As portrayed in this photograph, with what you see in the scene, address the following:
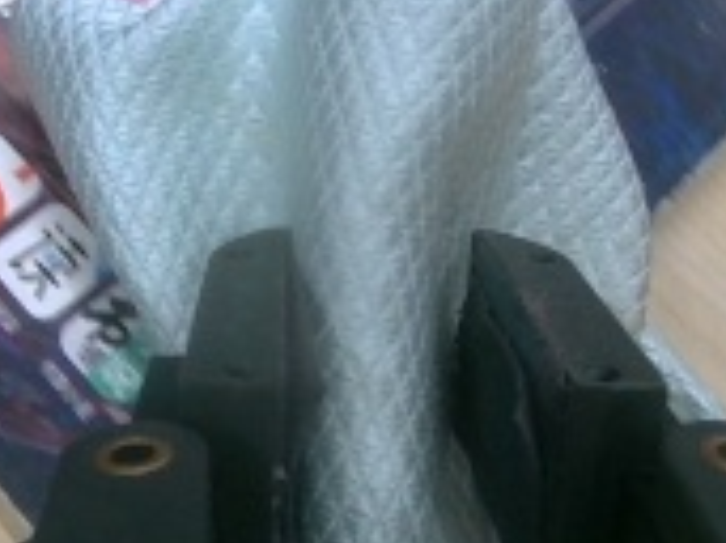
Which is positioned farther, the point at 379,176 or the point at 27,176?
the point at 27,176

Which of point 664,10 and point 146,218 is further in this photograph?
point 664,10

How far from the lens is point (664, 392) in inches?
2.82

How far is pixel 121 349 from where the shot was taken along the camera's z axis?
0.11 m

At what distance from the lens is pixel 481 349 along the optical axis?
0.09 m

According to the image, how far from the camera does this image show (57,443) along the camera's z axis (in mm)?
108

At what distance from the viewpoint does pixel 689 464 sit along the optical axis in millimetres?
67

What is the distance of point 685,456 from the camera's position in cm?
6.8

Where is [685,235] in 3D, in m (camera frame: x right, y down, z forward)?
(0.047, -0.005, 0.138)

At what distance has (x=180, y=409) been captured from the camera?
0.229 ft

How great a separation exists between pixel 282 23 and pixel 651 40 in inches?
2.74

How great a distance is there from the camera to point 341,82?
0.294 feet

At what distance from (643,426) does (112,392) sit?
0.07 meters

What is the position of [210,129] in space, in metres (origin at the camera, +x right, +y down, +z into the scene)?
(-0.017, -0.015, 0.098)

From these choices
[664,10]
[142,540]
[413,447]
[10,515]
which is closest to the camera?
[142,540]

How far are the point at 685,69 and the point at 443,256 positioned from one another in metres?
0.07

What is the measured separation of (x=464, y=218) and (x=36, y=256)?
0.06 meters

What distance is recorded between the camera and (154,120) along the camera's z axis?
9.8cm

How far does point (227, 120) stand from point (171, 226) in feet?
0.04

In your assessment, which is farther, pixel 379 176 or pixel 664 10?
pixel 664 10

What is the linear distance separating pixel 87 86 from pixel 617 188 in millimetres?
61

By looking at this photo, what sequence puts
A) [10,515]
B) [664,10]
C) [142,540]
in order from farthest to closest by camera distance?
[664,10]
[10,515]
[142,540]

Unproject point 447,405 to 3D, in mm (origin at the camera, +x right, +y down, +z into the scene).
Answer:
(8, 13, 90)
